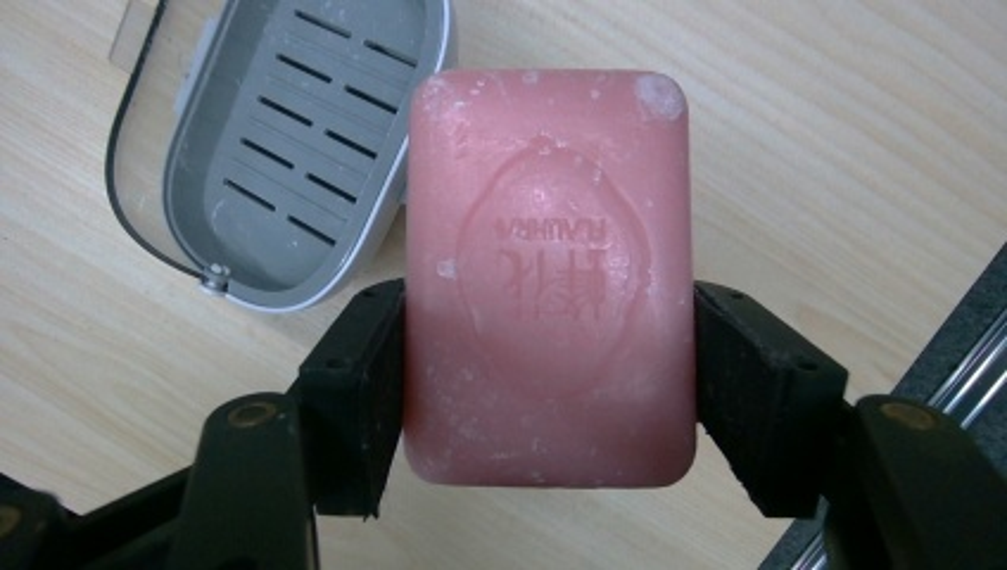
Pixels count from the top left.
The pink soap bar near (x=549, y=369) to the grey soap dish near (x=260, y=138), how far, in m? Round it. 0.15 m
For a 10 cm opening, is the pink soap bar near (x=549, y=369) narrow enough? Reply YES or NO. YES
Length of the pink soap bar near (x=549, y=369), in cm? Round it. 7 cm
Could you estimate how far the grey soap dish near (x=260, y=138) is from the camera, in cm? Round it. 18 cm
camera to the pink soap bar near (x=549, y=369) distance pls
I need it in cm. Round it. 9 cm
